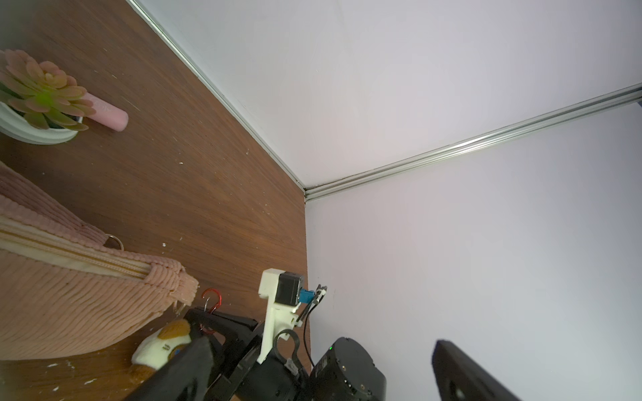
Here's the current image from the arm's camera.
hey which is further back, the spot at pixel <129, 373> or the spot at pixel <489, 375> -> The spot at pixel <129, 373> lies farther out.
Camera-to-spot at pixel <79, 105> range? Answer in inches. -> It's roughly 8.5 inches from the lens.
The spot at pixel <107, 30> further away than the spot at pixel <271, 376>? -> Yes.
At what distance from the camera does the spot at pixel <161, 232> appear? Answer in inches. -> Somewhere near 12.7 inches.
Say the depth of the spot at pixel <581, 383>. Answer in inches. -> I'd estimate 16.8 inches.
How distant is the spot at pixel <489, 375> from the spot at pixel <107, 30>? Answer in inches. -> Around 20.7 inches, point to point.
